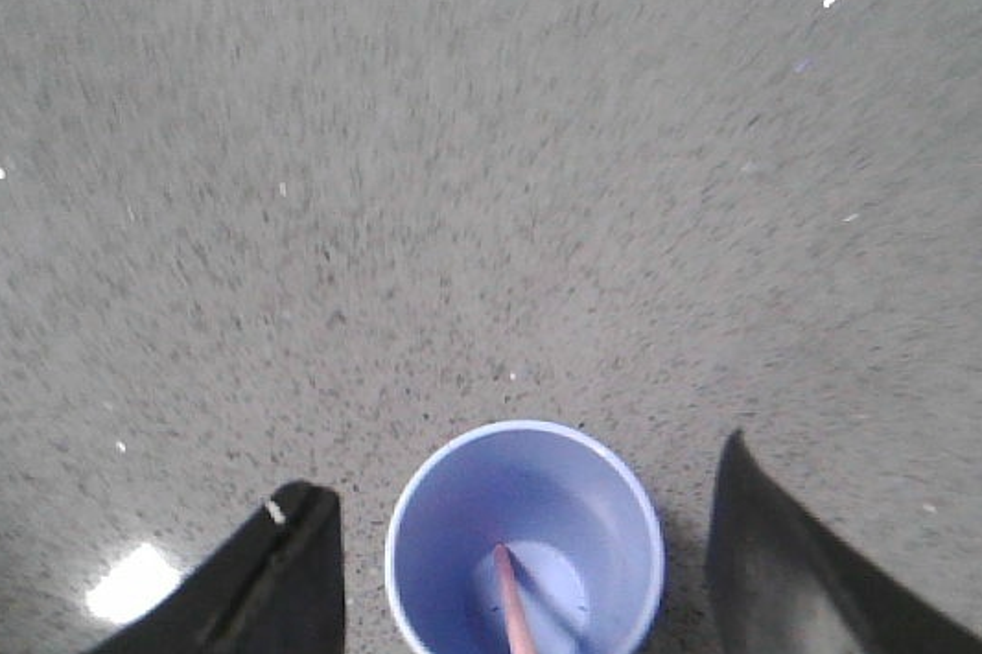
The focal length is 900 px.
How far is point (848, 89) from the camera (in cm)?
45.9
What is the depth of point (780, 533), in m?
0.09
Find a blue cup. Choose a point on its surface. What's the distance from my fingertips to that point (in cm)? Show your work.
Where the fingertips would meet: pixel (527, 542), depth ≈ 11.7 cm
Blue cup: pixel (529, 485), depth ≈ 30.6 cm
Ahead = object depth − fingertip depth = 30.6 − 11.7 = 18.9 cm
Right of the fingertips ≈ 0.5 cm
Down from the fingertips ≈ 3.3 cm
Distance = √(ahead² + right² + down²) = √(18.9² + 0.5² + 3.3²) = 19.2 cm
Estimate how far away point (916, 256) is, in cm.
41.7
